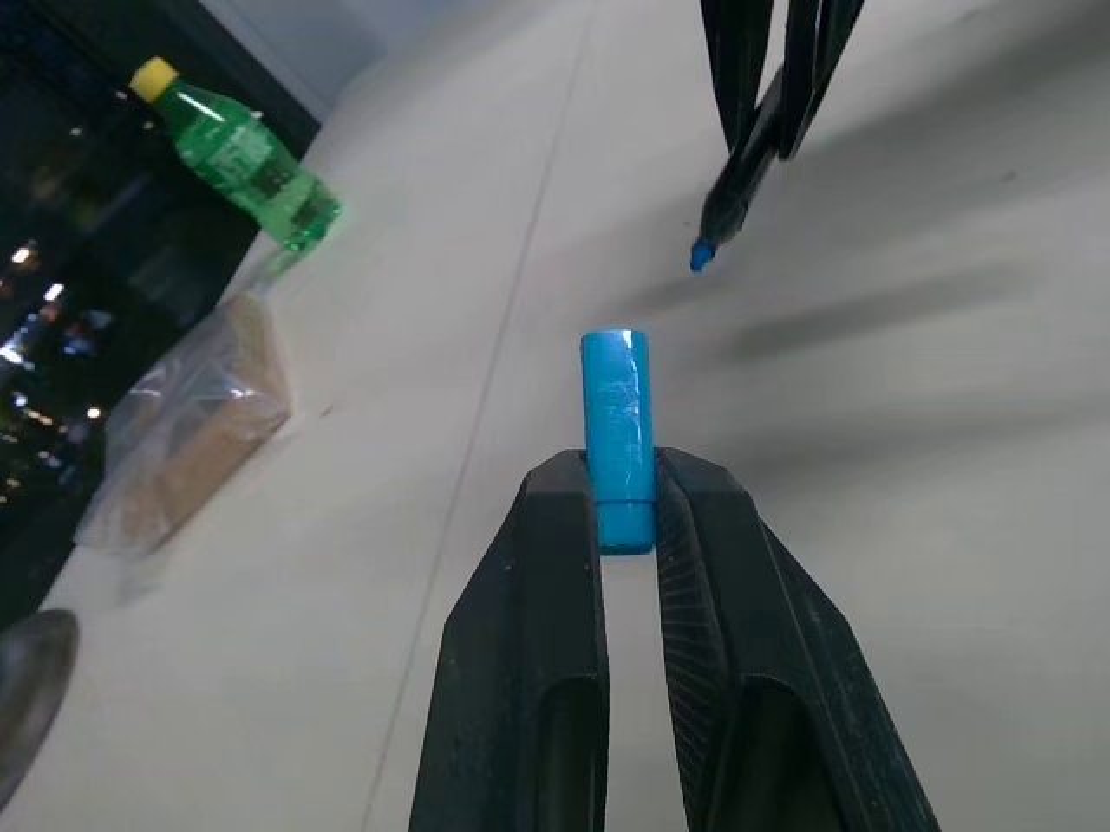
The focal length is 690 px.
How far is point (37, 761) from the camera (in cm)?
37.4
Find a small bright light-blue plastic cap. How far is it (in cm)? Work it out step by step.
Pixel: (618, 435)
Edge pixels: (614, 329), (624, 553)
Apparent size = sqrt((624 - 614)^2 + (553 - 329)^2) = 224 px
Physical size: about 3.3 cm
Depth = focal length * physical size / apparent size = 690 * 3.3 / 224 = 10.2 cm
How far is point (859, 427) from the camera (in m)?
0.185
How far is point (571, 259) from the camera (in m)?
0.322
